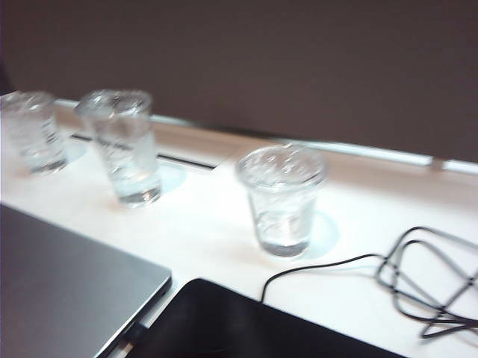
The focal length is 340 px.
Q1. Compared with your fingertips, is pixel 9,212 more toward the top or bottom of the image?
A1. Top.

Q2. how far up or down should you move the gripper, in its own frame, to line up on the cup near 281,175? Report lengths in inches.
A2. 3.6 inches down.

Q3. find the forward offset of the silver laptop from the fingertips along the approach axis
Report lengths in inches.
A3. 6.4 inches.

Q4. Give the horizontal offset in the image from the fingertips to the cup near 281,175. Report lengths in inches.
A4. 1.6 inches right.

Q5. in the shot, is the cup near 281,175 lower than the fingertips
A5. No.

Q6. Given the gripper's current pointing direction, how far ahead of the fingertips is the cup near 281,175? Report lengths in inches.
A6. 8.8 inches.

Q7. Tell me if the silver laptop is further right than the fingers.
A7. No.

